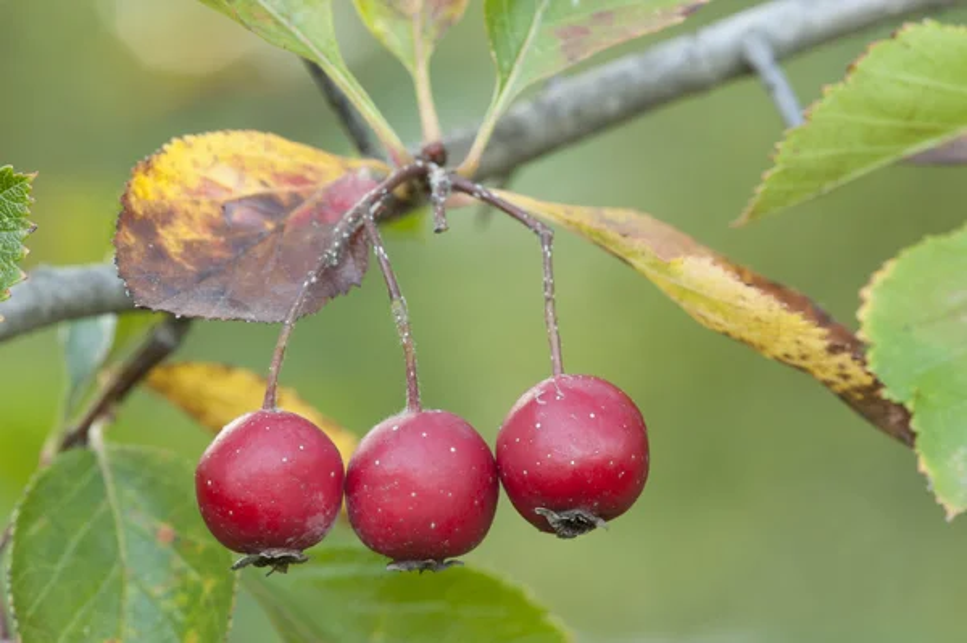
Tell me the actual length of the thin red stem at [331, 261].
0.03 m
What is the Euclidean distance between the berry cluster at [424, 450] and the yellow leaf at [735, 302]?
0.03 m
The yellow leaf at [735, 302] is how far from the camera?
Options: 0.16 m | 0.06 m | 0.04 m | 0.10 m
0.16 m
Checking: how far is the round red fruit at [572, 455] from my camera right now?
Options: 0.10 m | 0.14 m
0.14 m
